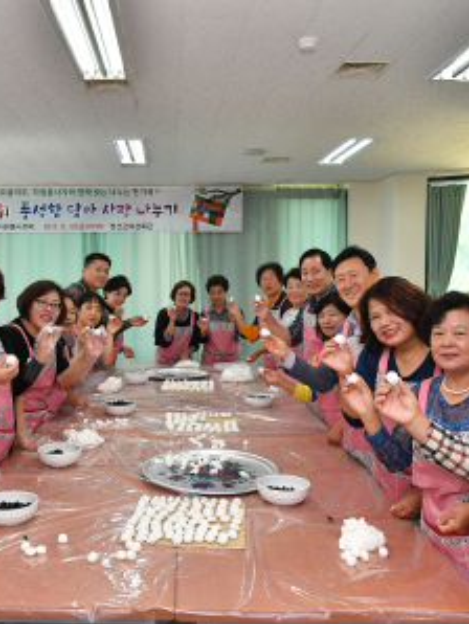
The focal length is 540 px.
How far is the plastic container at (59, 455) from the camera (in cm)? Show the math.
Endpoints: (37, 451), (81, 451)
Actual size ≈ 18.1 cm
Size in the image = 81 - 37 = 44 px
Depth = focal length × actual size / size in the image = 540 × 18.1 / 44 = 222.1 cm
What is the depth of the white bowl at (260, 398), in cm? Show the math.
Endpoints: (242, 398), (274, 398)
Actual size ≈ 19.4 cm
Size in the image = 274 - 242 = 32 px
Depth = focal length × actual size / size in the image = 540 × 19.4 / 32 = 327.4 cm
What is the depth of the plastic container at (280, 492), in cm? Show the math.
Endpoints: (256, 487), (309, 490)
Actual size ≈ 17.7 cm
Size in the image = √((309 - 256)² + (490 - 487)²) = 53 px
Depth = focal length × actual size / size in the image = 540 × 17.7 / 53 = 180.3 cm
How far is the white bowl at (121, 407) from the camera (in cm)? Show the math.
Endpoints: (104, 406), (135, 406)
Actual size ≈ 17.8 cm
Size in the image = 135 - 104 = 31 px
Depth = focal length × actual size / size in the image = 540 × 17.8 / 31 = 310.1 cm
